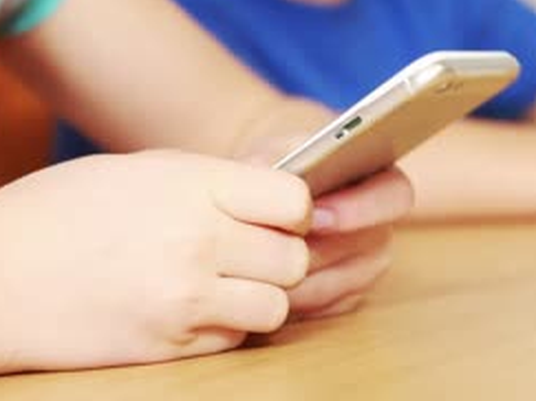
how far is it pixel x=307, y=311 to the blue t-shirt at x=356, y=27 Roughly 54.8 cm.
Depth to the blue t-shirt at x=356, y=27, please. I'd say 156.4 cm.
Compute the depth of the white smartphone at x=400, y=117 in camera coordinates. 94.7 cm, roughly.
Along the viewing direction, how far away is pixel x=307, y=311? Estimated at 103.5 cm.
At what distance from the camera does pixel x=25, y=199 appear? Estimated at 95.0 cm.
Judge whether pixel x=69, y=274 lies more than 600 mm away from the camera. Yes
